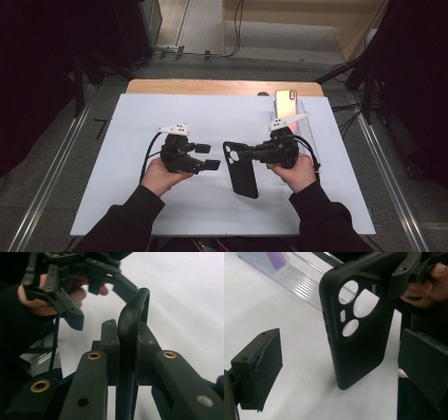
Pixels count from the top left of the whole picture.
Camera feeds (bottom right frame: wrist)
What's nearer the camera in this picture, the spot at pixel column 359, row 418 or the stand located at column 292, row 276?
The spot at pixel column 359, row 418

The spot at pixel column 419, row 396 is further than the spot at pixel column 314, row 398 by how much, in mm?
97 millimetres

Is the spot at pixel column 276, row 271 or is the spot at pixel column 410, row 273 the farther one from the camera?
The spot at pixel column 276, row 271

Quick one: depth of the spot at pixel column 255, row 314, in mm?
247 millimetres

In this picture, how far from the camera is the spot at pixel column 379, row 385, in mm?
289 millimetres

In the actual world, the spot at pixel column 359, row 418 is how far from the stand located at column 292, row 276, in mm?
308 millimetres

